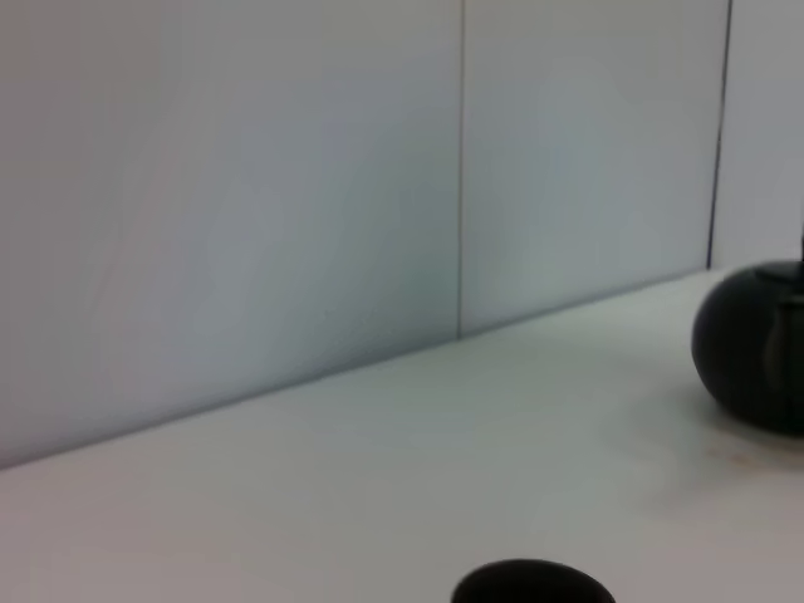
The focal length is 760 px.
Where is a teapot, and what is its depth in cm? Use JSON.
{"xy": [760, 364], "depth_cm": 40.9}
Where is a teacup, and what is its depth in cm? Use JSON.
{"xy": [534, 584], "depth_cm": 24.9}
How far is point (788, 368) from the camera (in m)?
0.379
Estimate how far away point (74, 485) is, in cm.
40.0
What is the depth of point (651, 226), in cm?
81.7
